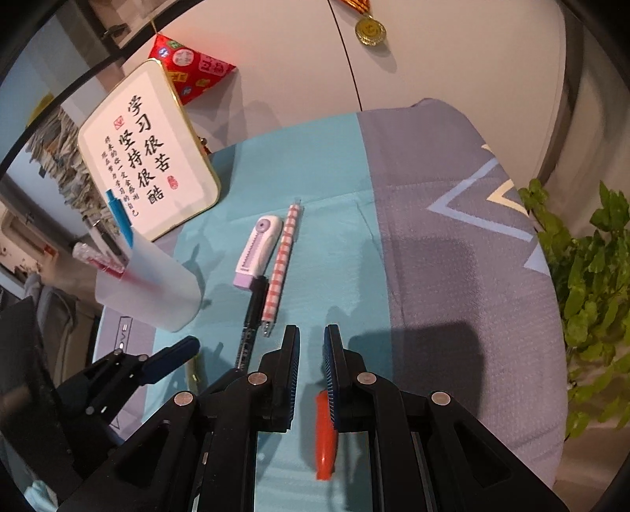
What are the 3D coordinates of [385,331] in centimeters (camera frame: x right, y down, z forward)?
(5.2, 4.5, 16.4)

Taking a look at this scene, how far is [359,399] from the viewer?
0.07m

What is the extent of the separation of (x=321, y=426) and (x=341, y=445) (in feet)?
0.07

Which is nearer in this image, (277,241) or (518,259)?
(518,259)

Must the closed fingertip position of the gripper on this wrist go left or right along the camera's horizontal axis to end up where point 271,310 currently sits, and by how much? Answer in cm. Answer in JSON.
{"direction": "left", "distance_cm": 3.4}

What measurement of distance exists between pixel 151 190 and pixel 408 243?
323mm

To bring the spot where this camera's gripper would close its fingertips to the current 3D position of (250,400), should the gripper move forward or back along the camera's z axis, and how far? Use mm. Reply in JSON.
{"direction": "back", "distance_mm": 63}

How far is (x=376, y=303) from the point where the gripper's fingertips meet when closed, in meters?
0.07

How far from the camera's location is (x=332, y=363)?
8.9 centimetres

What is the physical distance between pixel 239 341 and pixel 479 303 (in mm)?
197

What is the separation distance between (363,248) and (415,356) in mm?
97

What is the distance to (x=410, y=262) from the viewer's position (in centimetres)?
18.1

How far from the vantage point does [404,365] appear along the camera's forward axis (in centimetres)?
14.9

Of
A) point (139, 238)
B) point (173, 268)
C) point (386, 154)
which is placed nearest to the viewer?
point (139, 238)

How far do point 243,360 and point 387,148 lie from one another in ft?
0.88

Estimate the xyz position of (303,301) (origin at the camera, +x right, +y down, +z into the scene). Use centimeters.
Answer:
(-0.7, 2.6, 19.5)

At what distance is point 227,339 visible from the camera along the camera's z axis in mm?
200

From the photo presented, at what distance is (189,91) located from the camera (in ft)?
1.15

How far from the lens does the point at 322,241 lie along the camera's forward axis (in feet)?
0.71

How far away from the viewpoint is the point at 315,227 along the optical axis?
0.23 meters

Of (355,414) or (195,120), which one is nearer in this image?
(355,414)

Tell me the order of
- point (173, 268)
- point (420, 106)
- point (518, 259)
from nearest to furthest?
1. point (518, 259)
2. point (173, 268)
3. point (420, 106)

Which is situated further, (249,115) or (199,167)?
(249,115)

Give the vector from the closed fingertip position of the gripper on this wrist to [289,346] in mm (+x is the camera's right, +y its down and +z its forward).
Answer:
(-11, -4, -31)

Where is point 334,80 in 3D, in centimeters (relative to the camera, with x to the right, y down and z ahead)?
(4.5, -39.2, 39.3)

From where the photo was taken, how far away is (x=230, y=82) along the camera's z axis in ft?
1.31

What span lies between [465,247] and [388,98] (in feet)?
1.40
